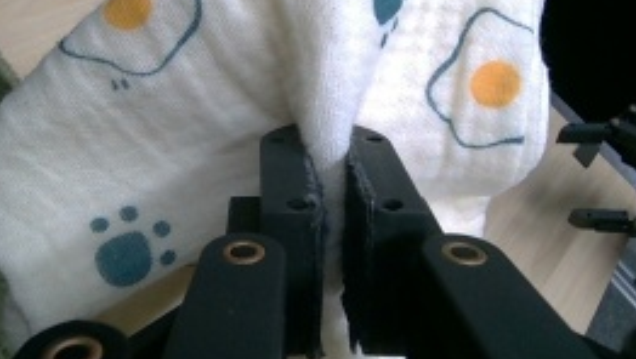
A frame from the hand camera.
- How far away from the viewer does the cloth @ (270, 52) sit?
[A] 171 mm
[B] 109 mm
- [B] 109 mm
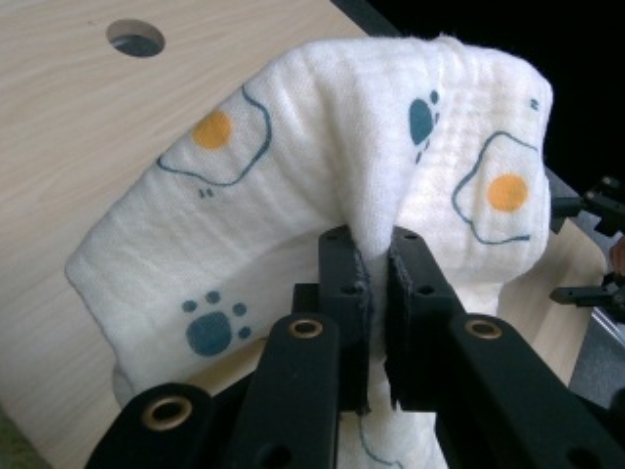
- How far away from the viewer does the cloth @ (327, 167) sit?
[A] 204 mm
[B] 112 mm
[C] 370 mm
- [B] 112 mm
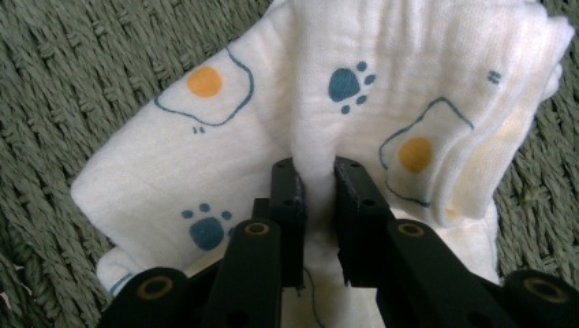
- How far away from the viewer does the spot at (224, 211) sit?
[A] 30 mm
[B] 55 mm
[C] 99 mm
[D] 180 mm
- [C] 99 mm
